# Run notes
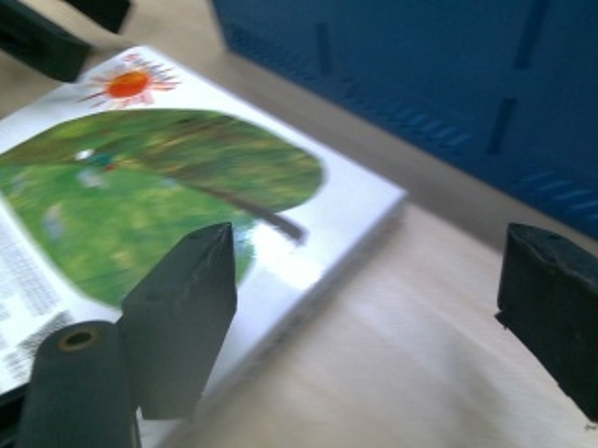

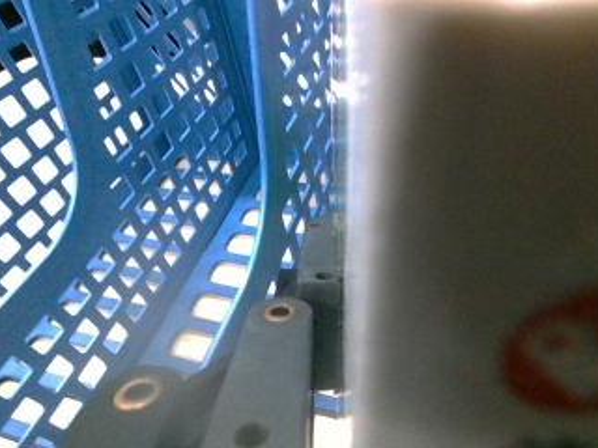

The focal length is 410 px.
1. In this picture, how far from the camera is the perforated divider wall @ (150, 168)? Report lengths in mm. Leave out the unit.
213
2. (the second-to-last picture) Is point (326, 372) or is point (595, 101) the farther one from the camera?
point (326, 372)
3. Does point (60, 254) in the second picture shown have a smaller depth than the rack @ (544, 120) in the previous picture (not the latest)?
no
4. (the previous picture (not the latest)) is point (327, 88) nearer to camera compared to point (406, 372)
no
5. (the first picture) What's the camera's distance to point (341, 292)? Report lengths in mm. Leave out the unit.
140
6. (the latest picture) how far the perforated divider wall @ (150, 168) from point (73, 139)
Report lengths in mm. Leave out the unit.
50
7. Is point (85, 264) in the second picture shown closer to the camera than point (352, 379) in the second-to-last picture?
no
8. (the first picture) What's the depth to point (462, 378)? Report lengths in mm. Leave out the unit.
118
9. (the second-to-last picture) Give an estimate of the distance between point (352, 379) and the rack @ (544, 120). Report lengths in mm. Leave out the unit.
98
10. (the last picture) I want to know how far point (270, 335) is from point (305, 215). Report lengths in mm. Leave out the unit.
119
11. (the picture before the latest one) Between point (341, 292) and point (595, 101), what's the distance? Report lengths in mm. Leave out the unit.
94
